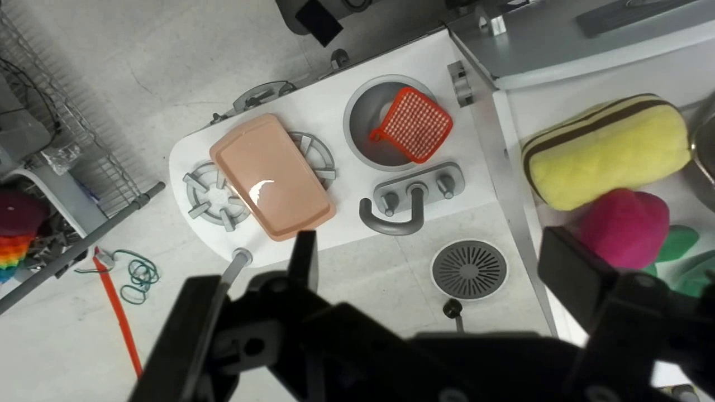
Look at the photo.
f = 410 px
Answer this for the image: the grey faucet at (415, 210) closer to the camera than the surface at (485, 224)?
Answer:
Yep.
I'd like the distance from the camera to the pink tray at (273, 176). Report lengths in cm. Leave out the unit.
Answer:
73.1
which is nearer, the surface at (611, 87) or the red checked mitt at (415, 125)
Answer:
surface at (611, 87)
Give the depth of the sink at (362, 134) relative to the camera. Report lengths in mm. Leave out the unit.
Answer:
727
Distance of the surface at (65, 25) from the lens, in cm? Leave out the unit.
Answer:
115.6
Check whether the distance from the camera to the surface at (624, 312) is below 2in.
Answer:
Nope.
